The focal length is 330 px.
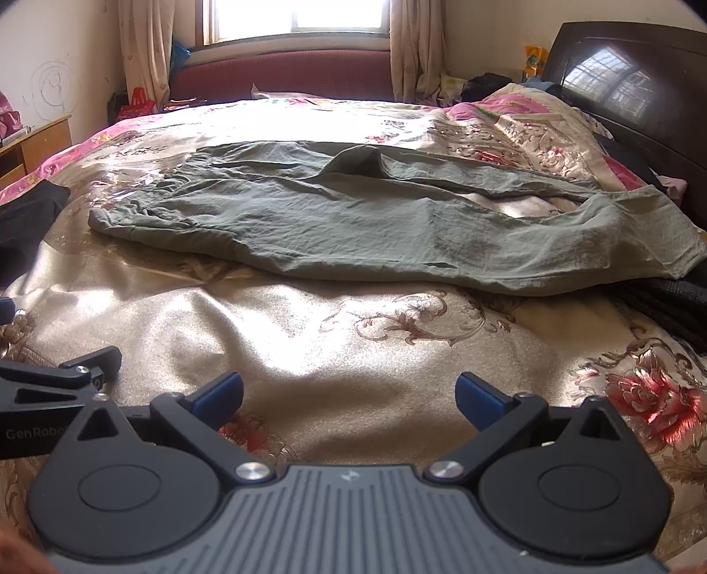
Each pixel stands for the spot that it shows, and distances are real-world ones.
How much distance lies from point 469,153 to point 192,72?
2.290 meters

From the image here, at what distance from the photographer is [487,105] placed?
33.42 inches

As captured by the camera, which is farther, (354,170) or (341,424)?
(354,170)

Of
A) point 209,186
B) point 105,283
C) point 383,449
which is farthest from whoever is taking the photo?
point 209,186

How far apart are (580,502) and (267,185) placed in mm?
426

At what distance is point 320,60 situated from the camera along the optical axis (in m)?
1.821

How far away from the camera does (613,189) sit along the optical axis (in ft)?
1.492

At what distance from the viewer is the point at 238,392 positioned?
0.398 ft

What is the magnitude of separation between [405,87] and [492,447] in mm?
2324

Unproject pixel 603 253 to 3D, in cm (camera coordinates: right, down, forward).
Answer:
(23.8, -3.8, 23.6)

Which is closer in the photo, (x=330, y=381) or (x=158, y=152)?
(x=330, y=381)

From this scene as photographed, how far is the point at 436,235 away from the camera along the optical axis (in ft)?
0.968

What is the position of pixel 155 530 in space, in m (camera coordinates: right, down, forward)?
(-0.030, 0.037, 0.035)

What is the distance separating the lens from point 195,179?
435 millimetres

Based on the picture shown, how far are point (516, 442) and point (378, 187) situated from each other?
0.374 meters

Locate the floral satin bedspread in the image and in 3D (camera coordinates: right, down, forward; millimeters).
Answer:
(309, 335), at (-25, 26, 211)

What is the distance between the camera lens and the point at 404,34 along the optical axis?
165.0 cm

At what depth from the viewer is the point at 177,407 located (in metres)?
0.077

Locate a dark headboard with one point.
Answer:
[640,88]
